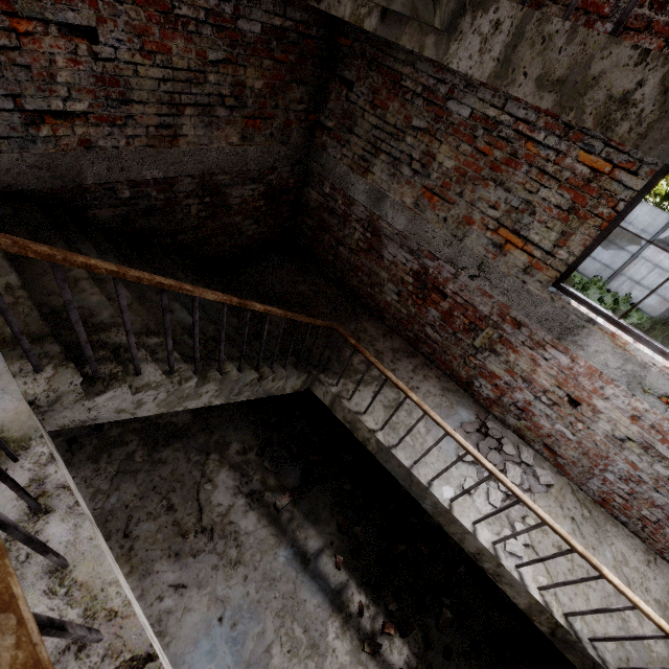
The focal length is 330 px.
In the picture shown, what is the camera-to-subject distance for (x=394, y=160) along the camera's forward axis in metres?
4.10

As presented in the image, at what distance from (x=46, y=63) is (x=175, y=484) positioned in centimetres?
457

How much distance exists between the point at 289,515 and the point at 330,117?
17.9 ft

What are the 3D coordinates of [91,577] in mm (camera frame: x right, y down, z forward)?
(-851, 851, 1172)

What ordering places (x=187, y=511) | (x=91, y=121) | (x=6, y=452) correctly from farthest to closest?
(x=187, y=511), (x=91, y=121), (x=6, y=452)

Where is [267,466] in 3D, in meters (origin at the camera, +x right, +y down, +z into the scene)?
(-1.00, 1.96, 4.96)

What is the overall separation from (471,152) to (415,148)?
673mm

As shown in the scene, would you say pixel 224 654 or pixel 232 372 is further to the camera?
pixel 224 654

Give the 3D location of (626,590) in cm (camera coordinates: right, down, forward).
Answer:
(227, 198, 260)

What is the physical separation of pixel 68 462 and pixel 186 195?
3781mm

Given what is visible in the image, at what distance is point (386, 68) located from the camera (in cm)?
375

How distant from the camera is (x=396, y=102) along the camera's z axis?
3.82 meters

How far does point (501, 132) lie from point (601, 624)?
4.77 metres

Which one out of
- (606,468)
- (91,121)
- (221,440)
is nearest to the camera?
(91,121)

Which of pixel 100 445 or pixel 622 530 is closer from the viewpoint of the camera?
pixel 622 530

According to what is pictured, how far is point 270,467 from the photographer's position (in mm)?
4965

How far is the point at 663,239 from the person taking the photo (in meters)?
14.4

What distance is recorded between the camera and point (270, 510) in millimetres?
4660

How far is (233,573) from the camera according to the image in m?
4.08

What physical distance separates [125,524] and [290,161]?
17.2 feet

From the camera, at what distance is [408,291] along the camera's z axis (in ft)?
15.4

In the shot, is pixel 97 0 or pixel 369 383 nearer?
pixel 97 0

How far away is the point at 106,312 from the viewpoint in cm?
235
